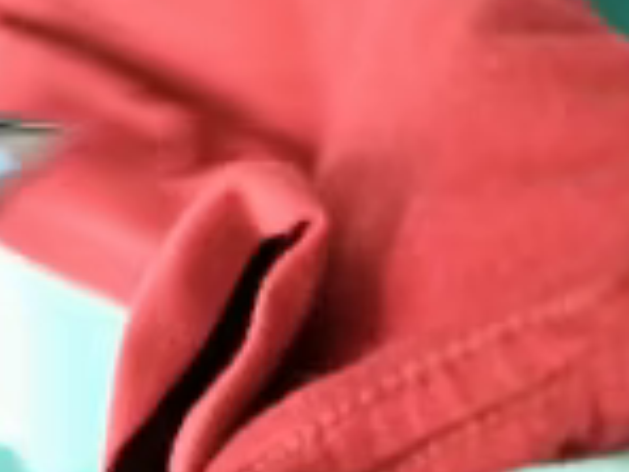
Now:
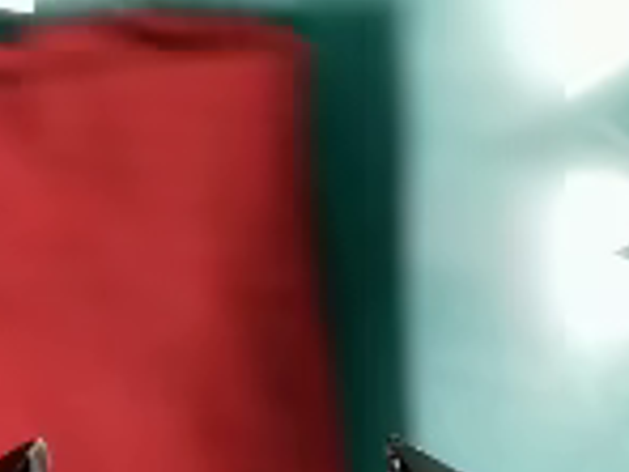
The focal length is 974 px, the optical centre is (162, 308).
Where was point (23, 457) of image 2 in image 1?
on the gripper
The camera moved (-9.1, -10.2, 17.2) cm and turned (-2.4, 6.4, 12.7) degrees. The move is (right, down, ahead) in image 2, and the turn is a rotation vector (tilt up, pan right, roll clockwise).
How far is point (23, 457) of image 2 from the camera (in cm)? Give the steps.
Same point in image 1: it moves with the camera, so can't triangulate
Depth by eye ≈ 15.6 cm
